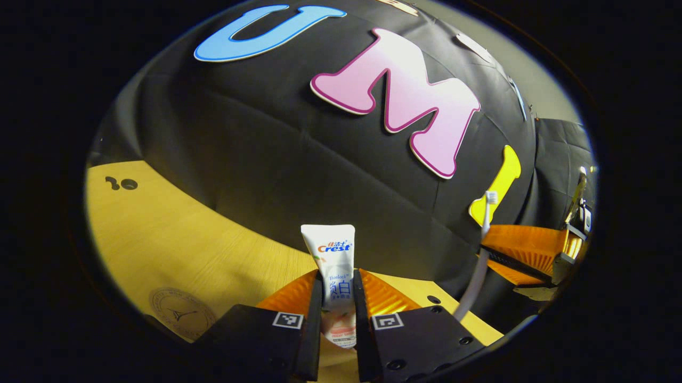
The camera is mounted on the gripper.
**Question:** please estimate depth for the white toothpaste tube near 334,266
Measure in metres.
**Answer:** Roughly 0.112 metres from the viewpoint.

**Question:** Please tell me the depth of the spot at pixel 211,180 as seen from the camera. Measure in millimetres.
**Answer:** Close to 278 millimetres.

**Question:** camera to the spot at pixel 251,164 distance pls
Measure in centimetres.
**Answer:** It's roughly 27.3 centimetres from the lens.

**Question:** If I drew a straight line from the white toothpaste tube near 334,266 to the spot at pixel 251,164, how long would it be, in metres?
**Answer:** 0.256 metres

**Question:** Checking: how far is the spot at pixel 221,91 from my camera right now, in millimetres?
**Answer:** Approximately 201 millimetres.

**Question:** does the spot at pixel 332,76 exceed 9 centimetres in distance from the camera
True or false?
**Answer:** true

